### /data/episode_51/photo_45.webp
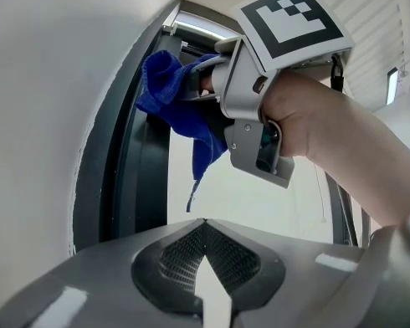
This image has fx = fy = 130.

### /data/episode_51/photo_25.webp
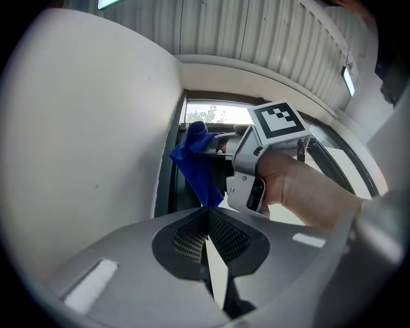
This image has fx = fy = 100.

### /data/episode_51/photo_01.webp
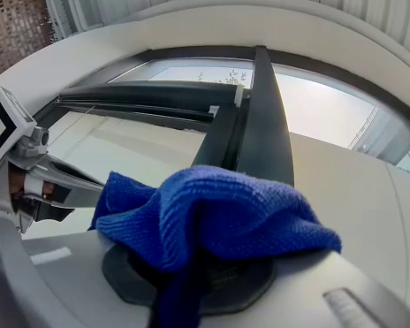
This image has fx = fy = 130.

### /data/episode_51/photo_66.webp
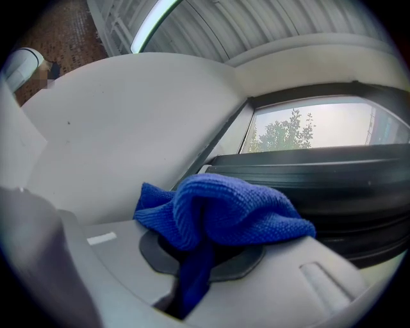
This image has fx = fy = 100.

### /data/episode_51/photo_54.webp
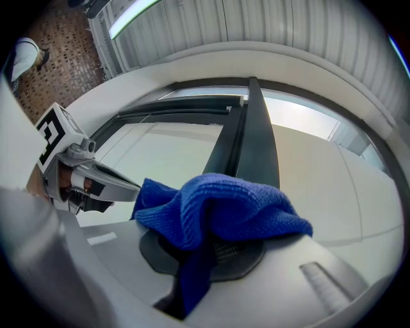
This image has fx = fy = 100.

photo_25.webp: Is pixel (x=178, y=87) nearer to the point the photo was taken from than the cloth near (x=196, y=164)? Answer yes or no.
no
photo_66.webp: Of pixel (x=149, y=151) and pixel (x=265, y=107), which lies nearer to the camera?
pixel (x=149, y=151)
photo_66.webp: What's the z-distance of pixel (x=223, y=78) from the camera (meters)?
0.391m
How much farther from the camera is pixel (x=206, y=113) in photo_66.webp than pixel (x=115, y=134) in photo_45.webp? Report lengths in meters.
0.146m
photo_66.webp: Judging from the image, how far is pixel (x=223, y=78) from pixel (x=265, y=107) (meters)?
0.430m
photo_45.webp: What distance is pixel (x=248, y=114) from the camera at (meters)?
0.102m
